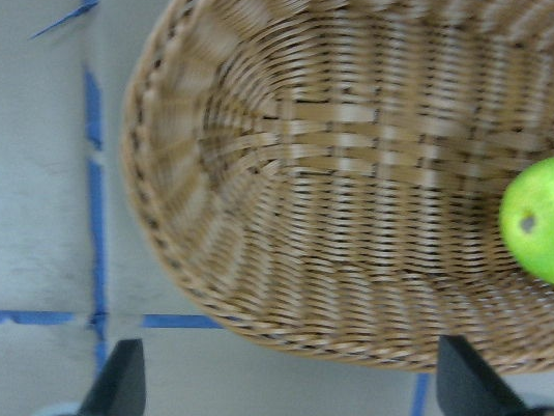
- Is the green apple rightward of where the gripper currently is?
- yep
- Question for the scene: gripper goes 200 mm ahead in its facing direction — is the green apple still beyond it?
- nope
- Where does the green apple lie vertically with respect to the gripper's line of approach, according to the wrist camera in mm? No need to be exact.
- up 32 mm
